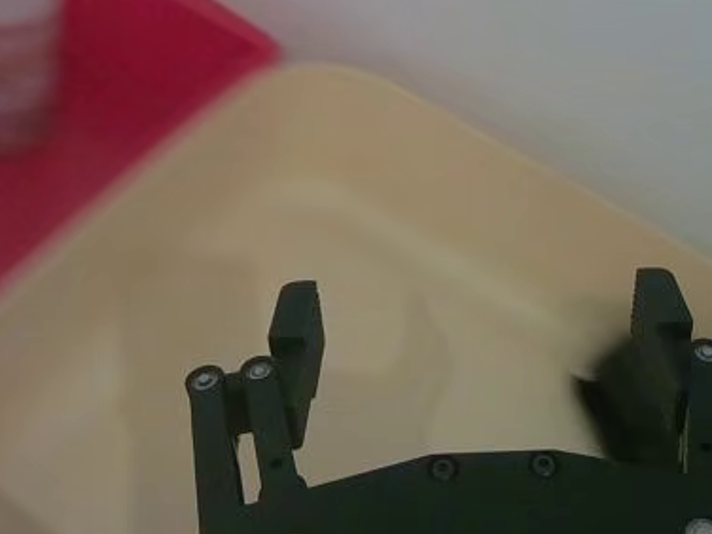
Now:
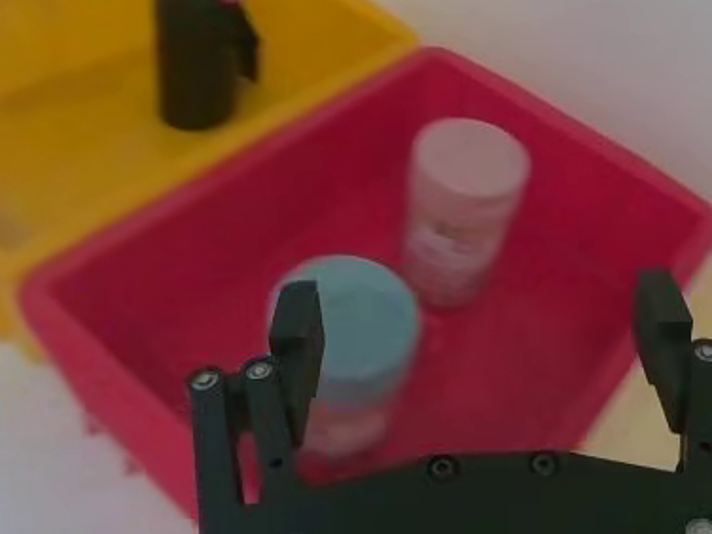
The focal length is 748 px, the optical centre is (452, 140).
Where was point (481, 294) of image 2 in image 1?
[49, 142]
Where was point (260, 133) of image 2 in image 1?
out of view
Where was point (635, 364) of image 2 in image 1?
[139, 175]
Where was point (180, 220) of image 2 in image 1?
out of view
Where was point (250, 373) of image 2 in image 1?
on the gripper
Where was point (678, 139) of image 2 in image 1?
out of view
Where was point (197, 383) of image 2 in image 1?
on the gripper
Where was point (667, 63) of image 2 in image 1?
out of view
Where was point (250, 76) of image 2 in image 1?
out of view
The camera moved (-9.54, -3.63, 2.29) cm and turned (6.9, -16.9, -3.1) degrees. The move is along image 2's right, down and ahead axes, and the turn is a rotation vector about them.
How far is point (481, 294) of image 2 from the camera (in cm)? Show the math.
Same point in image 1: (49, 142)
Lens distortion: small
Corrected for the turn = (49, 142) rotated by (-6.9, 16.9, 3.1) degrees = (298, 214)
Shift in x = 298 - 481 = -183 px
Pixels from centre = 298 - 452 = -154 px
Depth = (focal length × move right - pixels from centre × move ahead) / shift = (748 × (-9.54) - (-154) × 2.29) / (-183) = (-7135.92 - (-352.66)) / (-183) = -6783.26 / (-183) = 37.1 cm
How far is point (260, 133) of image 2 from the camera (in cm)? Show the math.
Same point in image 1: out of view, so can't triangulate
Estimated depth ≈ 31.8 cm
